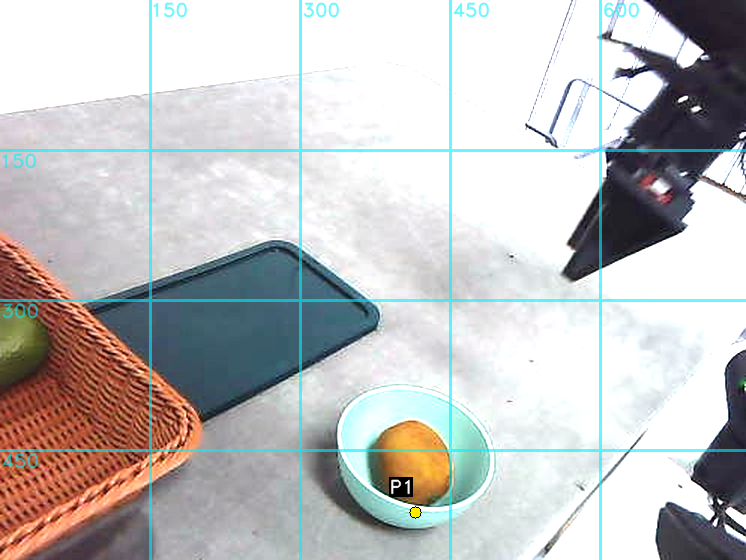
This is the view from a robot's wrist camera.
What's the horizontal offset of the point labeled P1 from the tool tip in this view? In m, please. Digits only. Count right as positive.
0.004
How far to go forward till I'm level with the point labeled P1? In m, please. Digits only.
0.301
